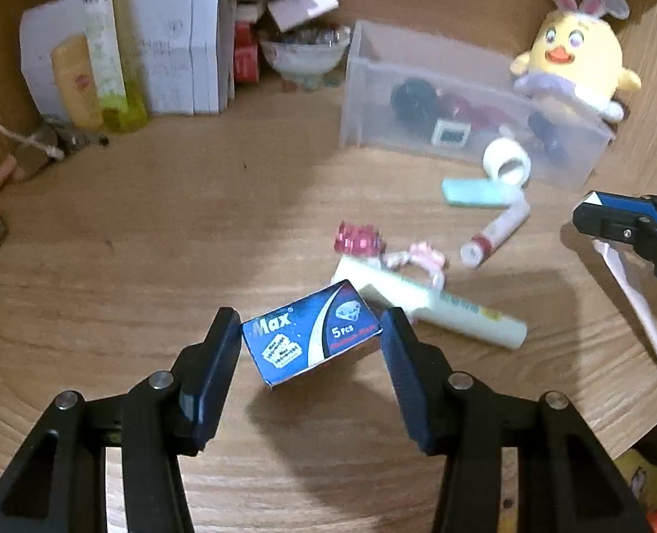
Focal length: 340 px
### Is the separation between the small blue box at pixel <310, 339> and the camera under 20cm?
yes

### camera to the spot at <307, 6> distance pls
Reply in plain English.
The range from the camera to the spot at <307, 6> is 27.9cm.

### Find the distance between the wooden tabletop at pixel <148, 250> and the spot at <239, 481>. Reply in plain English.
distance from the wooden tabletop at pixel <148, 250> to the spot at <239, 481> is roughly 14.0cm

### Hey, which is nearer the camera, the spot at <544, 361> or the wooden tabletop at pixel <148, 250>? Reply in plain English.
Of the two, the spot at <544, 361> and the wooden tabletop at pixel <148, 250>, the one nearest the camera is the spot at <544, 361>.

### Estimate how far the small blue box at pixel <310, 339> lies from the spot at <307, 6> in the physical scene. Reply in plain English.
The distance separating the spot at <307, 6> and the small blue box at pixel <310, 339> is roughly 34.1cm.

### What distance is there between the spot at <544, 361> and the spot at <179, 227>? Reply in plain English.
Taking depth into account, the spot at <544, 361> and the spot at <179, 227> are 23.3cm apart.

